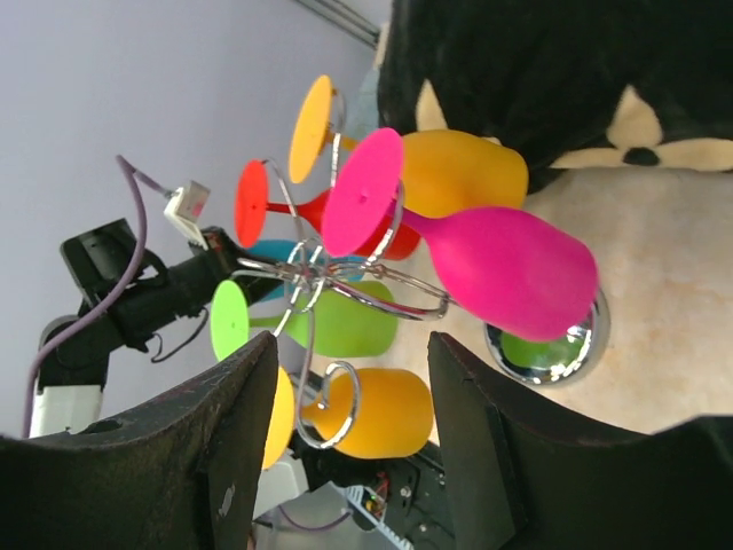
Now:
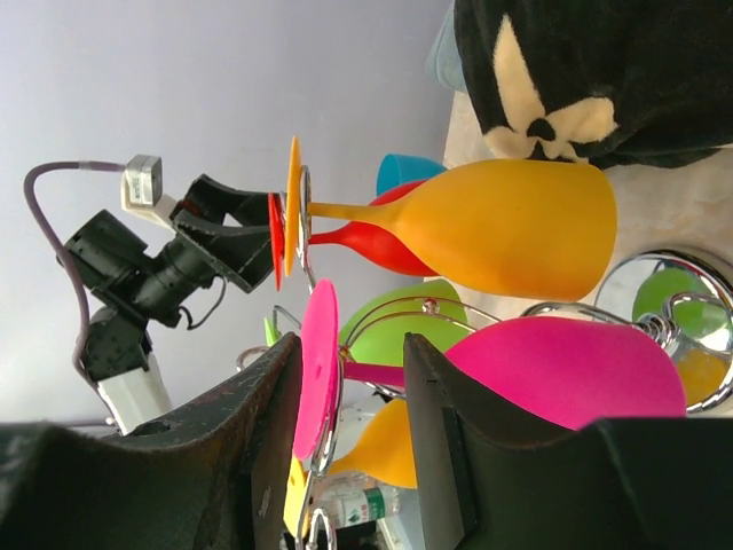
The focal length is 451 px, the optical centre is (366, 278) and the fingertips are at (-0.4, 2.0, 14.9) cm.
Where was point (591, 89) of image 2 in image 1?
[484, 129]
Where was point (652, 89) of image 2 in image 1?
[526, 117]
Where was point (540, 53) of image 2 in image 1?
[451, 103]
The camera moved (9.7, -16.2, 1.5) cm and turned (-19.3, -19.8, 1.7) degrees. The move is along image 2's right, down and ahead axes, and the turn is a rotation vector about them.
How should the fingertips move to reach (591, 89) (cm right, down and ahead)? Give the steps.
Match in image 1: (484, 129)
Lens distortion: small
With the camera's turn undone = (484, 129) rotated by (19.3, 19.8, -1.7) degrees = (721, -135)
Shift in y = -135 - 89 = -224 px
Pixels from centre = -135 - 278 = -413 px
Depth = (focal length · move down - pixels from centre · move ahead) / shift = (451 · (-16.2) - (-413) · 1.5) / (-224) = (-7306.2 - (-619.5)) / (-224) = -6686.7 / (-224) = 29.9 cm
Right of the camera ≈ 15.2 cm
Down from the camera ≈ -12.7 cm
From the fingertips = (right, down, depth) - fingertips = (15.2, -12.7, 29.9) - (-0.4, 2.0, 14.9) = (15.6, -14.7, 15.0) cm
Between the fingers? no
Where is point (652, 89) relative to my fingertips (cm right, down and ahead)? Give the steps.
Match in image 1: (526, 117)
Lens distortion: small
With the camera's turn undone = (526, 117) rotated by (19.3, 19.8, -1.7) degrees = (802, -175)
Shift in y = -175 - 89 = -264 px
Pixels from centre = -175 - 278 = -453 px
Depth = (focal length · move down - pixels from centre · move ahead) / shift = (451 · (-16.2) - (-453) · 1.5) / (-264) = (-7306.2 - (-679.5)) / (-264) = -6626.7 / (-264) = 25.1 cm
Right of the camera ≈ 16.2 cm
Down from the camera ≈ -10.7 cm
From the fingertips = (right, down, depth) - fingertips = (16.2, -10.7, 25.1) - (-0.4, 2.0, 14.9) = (16.6, -12.7, 10.2) cm
Between the fingers? no
